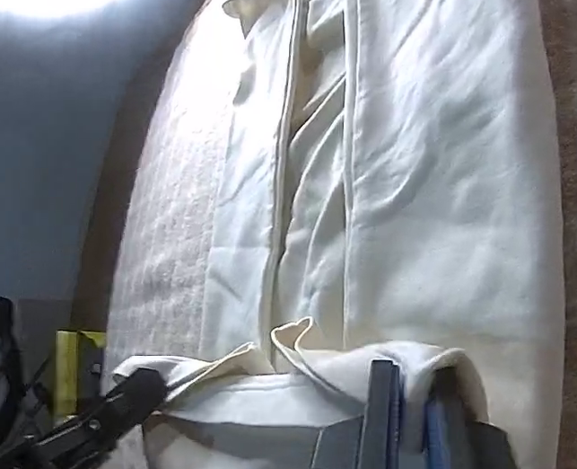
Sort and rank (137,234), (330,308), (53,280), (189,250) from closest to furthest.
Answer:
1. (330,308)
2. (189,250)
3. (137,234)
4. (53,280)

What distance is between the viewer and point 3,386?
1978 mm

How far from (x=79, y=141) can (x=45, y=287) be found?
668mm

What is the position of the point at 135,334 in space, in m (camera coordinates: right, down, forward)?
(-0.131, 0.082, 0.447)

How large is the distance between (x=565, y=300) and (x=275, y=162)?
0.522ft

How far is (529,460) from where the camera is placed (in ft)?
0.35

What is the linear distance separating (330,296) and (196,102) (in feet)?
1.03

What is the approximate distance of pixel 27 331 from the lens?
2.23 m

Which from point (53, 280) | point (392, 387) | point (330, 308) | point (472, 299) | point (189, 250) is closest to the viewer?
point (392, 387)

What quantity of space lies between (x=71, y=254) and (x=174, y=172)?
210.3 cm

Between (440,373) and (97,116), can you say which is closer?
(440,373)

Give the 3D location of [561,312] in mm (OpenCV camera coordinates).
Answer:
(62, 18, 116)

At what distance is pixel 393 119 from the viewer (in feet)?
0.60

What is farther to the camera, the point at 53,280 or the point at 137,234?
the point at 53,280

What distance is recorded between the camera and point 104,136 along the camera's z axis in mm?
2473

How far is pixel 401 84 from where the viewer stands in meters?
0.18

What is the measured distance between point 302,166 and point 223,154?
0.400 ft

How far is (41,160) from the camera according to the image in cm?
231.4

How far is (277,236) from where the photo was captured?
23.6cm

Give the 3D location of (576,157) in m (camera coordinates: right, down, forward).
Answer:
(0.071, -0.019, 0.123)

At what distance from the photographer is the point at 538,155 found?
0.412 ft

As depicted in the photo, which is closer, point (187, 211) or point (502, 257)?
point (502, 257)

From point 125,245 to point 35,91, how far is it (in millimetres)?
2106
